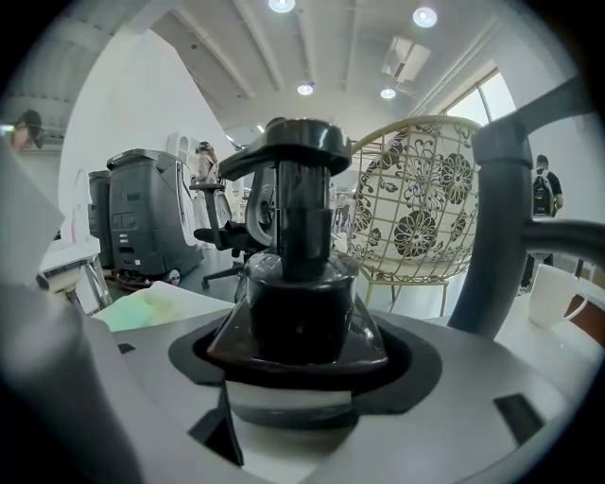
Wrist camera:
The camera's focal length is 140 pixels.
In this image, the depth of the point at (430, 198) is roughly 7 inches.
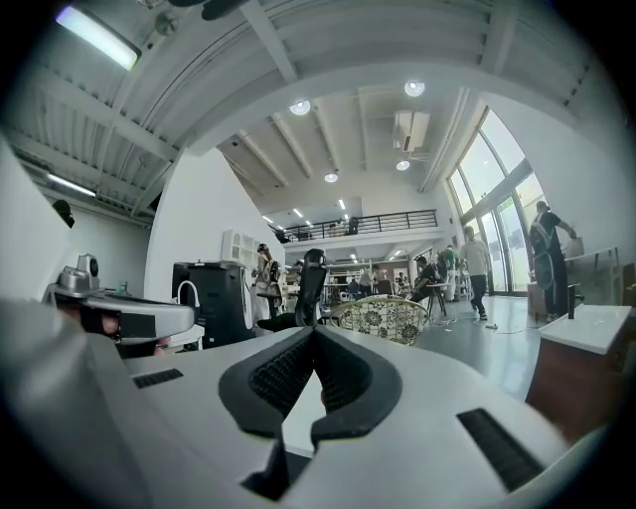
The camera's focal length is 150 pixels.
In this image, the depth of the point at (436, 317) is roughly 90 inches.
